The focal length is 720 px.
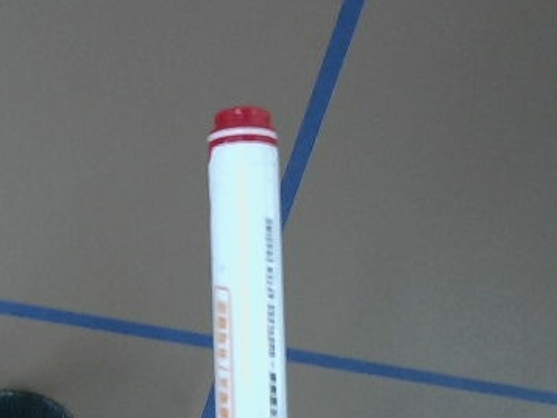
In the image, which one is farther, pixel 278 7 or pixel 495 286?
pixel 495 286

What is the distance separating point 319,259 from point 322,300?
0.03 meters

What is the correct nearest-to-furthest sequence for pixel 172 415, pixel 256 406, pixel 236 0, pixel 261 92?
pixel 256 406 → pixel 236 0 → pixel 261 92 → pixel 172 415

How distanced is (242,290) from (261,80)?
0.23 metres

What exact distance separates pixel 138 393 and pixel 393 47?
0.839ft

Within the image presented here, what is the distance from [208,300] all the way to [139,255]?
0.165 ft

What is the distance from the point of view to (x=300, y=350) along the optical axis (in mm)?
447

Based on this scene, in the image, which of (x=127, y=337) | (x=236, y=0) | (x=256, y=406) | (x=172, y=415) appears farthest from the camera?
(x=172, y=415)

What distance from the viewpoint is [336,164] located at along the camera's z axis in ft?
1.28

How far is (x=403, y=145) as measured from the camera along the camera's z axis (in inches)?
15.41

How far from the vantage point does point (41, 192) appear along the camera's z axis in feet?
1.23

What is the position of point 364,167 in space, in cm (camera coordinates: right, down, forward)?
(4.5, -2.2, 39.4)

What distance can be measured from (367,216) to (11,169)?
0.634ft

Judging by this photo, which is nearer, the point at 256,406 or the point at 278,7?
the point at 256,406

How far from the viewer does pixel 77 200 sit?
14.92 inches

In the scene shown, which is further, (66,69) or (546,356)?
(546,356)

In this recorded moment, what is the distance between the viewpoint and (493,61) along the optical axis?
1.237ft

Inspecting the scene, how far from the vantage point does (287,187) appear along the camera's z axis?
1.292 feet

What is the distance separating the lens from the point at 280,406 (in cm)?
14.5

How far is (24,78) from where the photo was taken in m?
0.34

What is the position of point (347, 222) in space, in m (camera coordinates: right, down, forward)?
(0.038, 0.008, 0.409)

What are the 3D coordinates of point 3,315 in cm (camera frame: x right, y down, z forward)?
(-16.0, 6.2, 40.7)

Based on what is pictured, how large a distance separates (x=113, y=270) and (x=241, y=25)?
153mm
